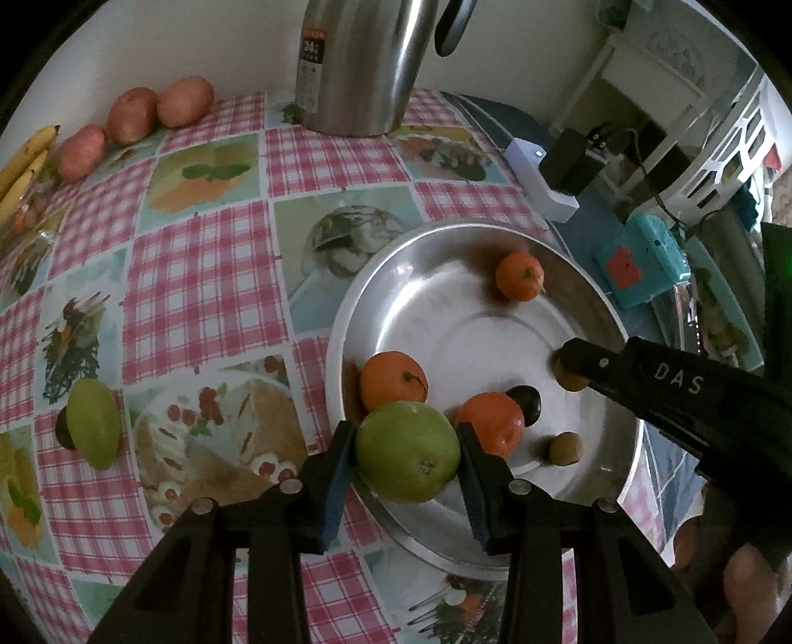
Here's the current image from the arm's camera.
Q1. If the arm must stay on the far side of the small dark fruit at column 526, row 397 from the green fruit at column 405, row 444, which side of the small dark fruit at column 526, row 397 should it be on, right or left?
A1. right

Q2. Slicing the image top to bottom at a point between the green fruit at column 405, row 444 and the small dark fruit at column 526, row 397, would the green fruit at column 405, row 444 be in the right or left half?
A2. left

